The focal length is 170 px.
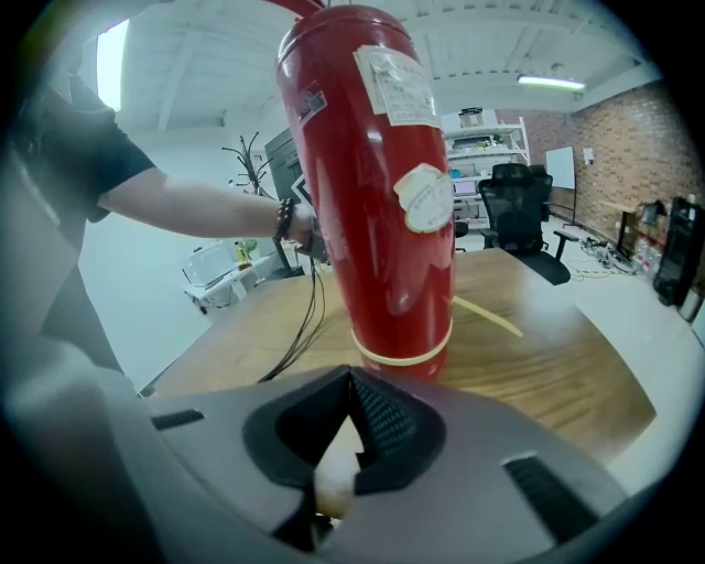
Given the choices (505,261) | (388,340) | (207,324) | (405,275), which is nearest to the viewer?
(405,275)

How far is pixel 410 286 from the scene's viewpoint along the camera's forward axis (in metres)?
0.12

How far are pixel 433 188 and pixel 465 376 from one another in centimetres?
23.0

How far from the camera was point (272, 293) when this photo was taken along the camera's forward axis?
599 millimetres

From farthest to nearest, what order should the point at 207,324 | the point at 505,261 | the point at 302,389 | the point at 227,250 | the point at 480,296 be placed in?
the point at 207,324 → the point at 227,250 → the point at 505,261 → the point at 480,296 → the point at 302,389

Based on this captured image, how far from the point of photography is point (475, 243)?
7.354 feet

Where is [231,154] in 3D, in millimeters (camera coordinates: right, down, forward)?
(-1714, -1790, 1729)

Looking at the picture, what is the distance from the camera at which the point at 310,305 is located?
0.45m

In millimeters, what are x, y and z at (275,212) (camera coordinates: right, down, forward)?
(-132, -118, 265)

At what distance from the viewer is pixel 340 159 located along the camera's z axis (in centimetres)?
8.6

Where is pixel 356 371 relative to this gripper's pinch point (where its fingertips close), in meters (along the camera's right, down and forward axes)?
(0.010, 0.005, -0.011)

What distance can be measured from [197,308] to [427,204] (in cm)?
250.1

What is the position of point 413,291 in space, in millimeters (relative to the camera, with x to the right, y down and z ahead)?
(47, 9, 121)

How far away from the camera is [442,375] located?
0.622 ft

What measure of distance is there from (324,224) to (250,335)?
407mm

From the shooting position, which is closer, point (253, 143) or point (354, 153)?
point (354, 153)

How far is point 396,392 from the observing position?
6.9 cm

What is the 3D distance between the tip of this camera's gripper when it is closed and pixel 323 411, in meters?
0.04

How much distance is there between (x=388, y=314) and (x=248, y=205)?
0.906ft

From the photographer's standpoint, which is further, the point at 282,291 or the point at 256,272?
the point at 256,272

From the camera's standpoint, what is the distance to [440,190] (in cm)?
9.3

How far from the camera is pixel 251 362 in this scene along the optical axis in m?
0.29

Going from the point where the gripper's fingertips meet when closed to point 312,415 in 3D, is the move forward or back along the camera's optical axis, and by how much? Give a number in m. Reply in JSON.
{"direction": "back", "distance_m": 0.040}

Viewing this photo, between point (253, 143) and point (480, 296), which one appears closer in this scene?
point (480, 296)

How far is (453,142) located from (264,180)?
10.935 feet

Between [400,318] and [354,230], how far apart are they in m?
0.08

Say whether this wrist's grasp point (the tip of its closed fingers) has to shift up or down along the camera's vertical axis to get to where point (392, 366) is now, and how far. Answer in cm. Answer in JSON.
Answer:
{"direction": "down", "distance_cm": 3.9}
